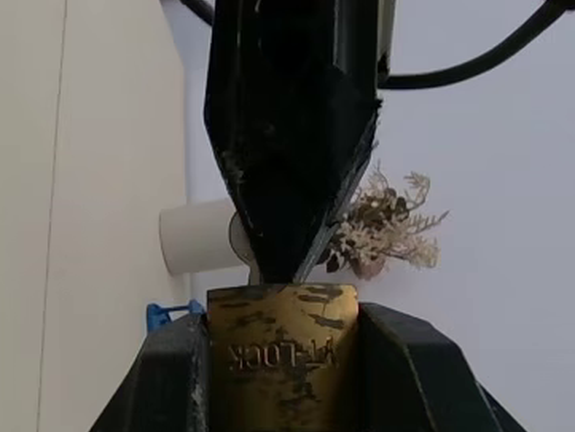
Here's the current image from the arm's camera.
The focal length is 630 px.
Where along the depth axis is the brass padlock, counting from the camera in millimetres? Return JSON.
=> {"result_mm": 94}
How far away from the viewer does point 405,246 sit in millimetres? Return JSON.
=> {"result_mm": 708}
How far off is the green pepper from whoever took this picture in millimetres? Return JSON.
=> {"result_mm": null}
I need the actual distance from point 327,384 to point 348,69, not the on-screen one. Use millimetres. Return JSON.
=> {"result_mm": 48}
